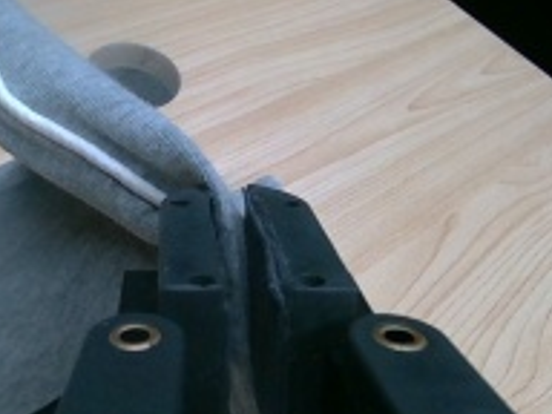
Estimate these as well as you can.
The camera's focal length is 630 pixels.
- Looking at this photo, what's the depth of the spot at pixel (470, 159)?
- 0.356 m
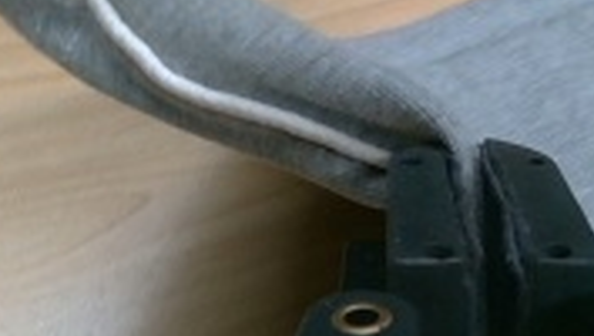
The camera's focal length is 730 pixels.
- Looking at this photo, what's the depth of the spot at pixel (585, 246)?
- 0.078 m
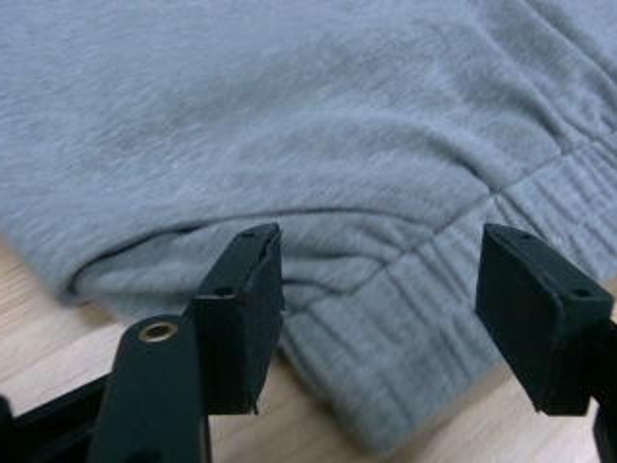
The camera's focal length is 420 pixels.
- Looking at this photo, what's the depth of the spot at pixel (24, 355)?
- 0.119 m
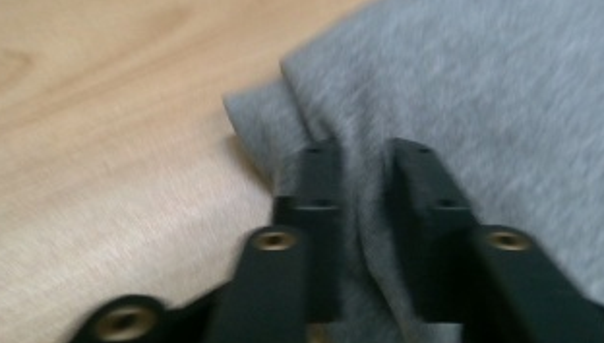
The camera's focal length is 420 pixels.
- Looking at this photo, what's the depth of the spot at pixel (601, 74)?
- 0.115 m
